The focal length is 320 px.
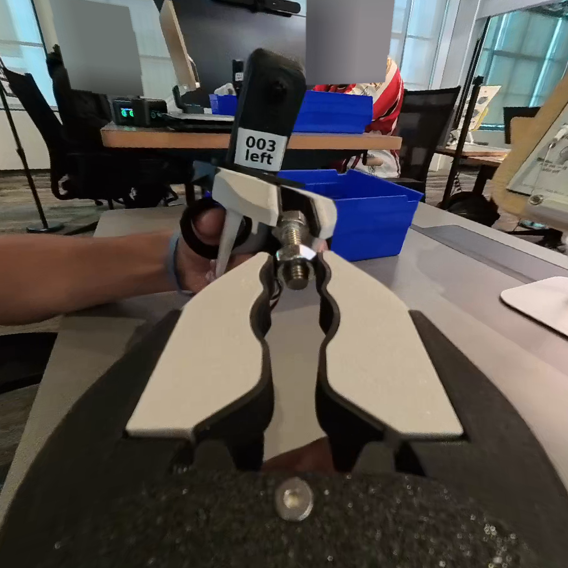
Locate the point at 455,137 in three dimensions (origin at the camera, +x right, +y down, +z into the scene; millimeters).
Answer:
(1348, -1155, 2413)

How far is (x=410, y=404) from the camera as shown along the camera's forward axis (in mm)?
67

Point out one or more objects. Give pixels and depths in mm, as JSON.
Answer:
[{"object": "hex nut", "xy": [294, 252], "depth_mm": 125}, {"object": "grey table", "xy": [451, 311], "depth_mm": 372}, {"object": "steel bolt", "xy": [289, 229], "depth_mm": 136}]

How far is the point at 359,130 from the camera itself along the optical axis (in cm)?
96.3

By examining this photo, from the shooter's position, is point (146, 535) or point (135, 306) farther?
point (135, 306)

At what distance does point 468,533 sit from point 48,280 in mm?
377

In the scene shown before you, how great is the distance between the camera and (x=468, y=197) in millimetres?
2621

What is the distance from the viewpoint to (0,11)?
356.3cm

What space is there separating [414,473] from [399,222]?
45.8 cm

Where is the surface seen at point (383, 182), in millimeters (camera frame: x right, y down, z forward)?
(172, -174, 533)

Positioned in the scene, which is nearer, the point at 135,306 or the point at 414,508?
the point at 414,508

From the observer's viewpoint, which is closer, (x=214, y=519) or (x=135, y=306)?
(x=214, y=519)

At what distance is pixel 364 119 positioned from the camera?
94.7cm

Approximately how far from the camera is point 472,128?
3.008 m

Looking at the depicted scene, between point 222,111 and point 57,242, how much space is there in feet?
4.850

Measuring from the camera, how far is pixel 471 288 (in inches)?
16.67

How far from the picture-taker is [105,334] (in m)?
0.320

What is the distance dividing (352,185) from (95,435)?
0.621 metres
